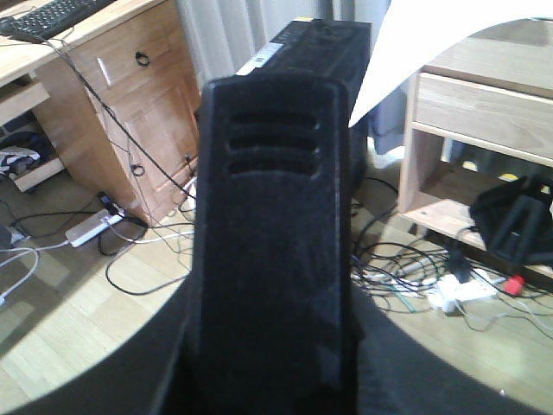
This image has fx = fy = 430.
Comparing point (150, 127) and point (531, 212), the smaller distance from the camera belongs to point (531, 212).
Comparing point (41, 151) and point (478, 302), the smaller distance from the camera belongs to point (478, 302).
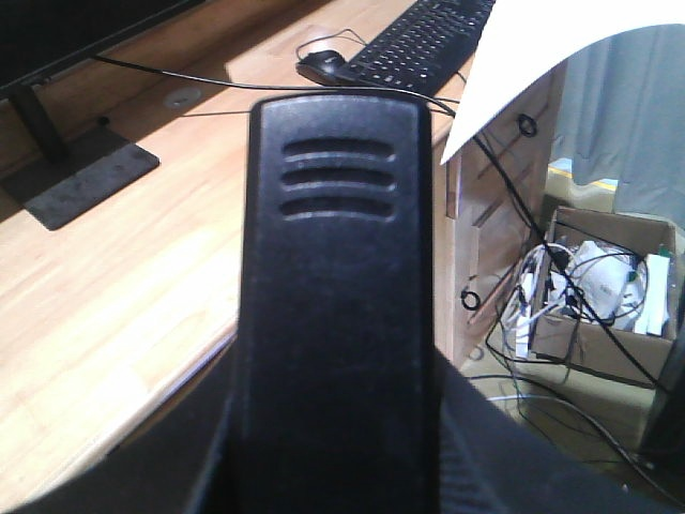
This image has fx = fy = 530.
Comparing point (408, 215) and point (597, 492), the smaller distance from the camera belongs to point (597, 492).
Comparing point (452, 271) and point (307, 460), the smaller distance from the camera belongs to point (307, 460).
